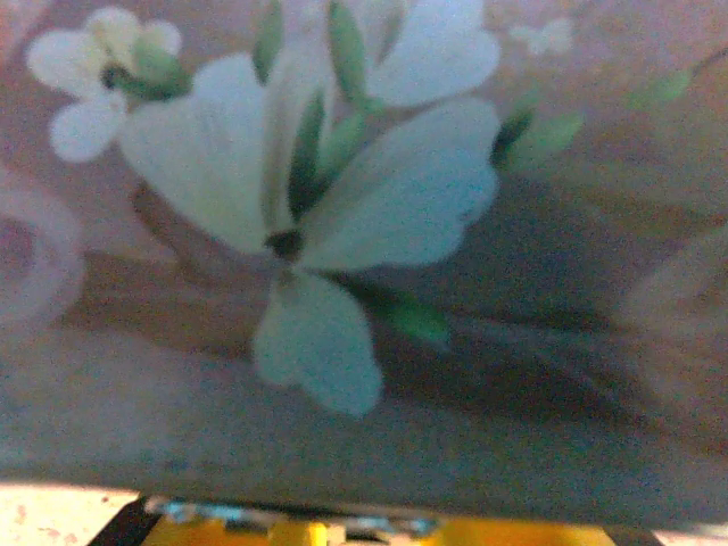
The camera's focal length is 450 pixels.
[request] i need the depth for the surface at (89, 526)
[reply] 105 mm.
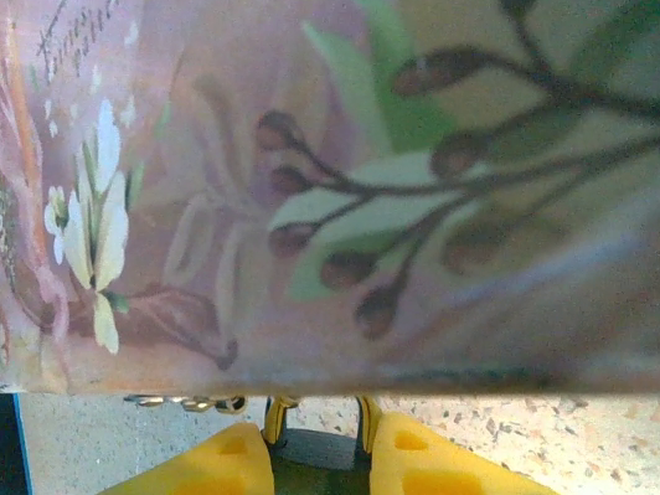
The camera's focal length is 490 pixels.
[request] i need the depth for the surface at (89, 407)
[reply] 329 mm.
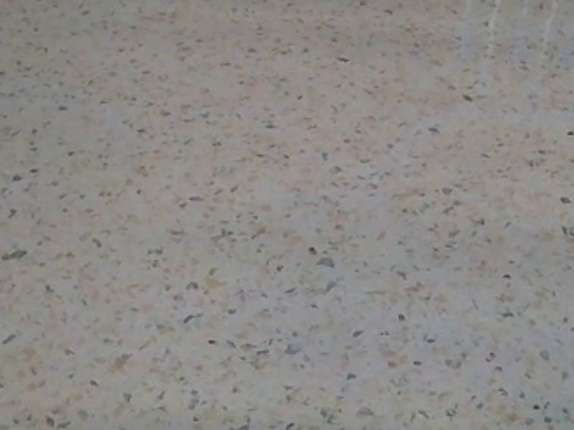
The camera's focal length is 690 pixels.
[request] i need the depth for the surface at (197, 211)
[reply] 244 mm.
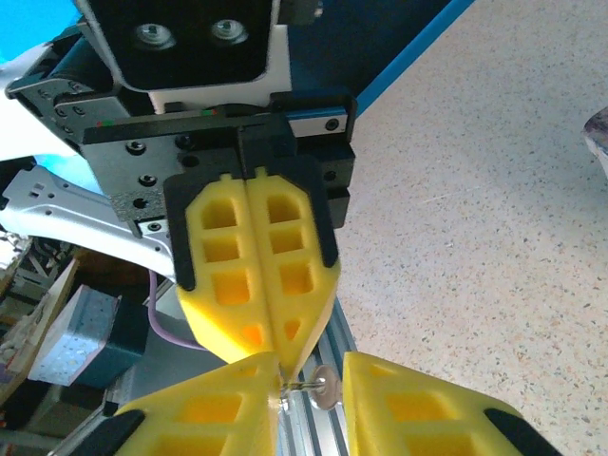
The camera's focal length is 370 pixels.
[request] i need the depth for the surface at (107, 268)
[reply] 1994 mm.
